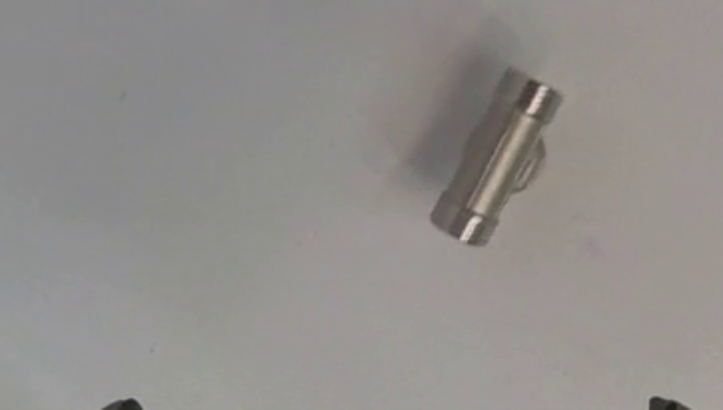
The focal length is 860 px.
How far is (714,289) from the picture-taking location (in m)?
0.27

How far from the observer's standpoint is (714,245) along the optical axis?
0.27 meters

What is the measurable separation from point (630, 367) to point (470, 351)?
0.06 metres

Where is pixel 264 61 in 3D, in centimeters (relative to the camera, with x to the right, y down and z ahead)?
(-3.3, -4.8, 30.4)

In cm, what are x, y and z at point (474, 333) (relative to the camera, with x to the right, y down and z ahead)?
(4.0, 4.5, 29.5)

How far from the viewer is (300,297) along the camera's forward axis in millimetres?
310

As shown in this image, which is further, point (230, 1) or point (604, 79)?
point (230, 1)

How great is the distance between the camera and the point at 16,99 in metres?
0.33

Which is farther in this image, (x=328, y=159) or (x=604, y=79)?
(x=328, y=159)

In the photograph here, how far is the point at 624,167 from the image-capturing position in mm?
277

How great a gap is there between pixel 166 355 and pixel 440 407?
106 millimetres

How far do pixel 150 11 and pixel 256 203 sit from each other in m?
0.07

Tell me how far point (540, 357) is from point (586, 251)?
4.0cm

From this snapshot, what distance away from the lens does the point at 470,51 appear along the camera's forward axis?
28.6 centimetres

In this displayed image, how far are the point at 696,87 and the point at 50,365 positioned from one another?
25.8cm

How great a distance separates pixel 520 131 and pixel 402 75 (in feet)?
0.17

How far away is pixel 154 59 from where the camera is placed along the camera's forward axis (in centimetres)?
31.4

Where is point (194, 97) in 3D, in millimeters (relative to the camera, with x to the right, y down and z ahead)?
(-58, -37, 312)

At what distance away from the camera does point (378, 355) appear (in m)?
0.30

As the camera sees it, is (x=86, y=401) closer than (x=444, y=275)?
No

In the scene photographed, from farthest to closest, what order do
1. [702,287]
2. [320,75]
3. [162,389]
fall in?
[162,389], [320,75], [702,287]

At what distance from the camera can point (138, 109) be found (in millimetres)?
318

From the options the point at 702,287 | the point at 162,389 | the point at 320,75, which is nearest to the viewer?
the point at 702,287
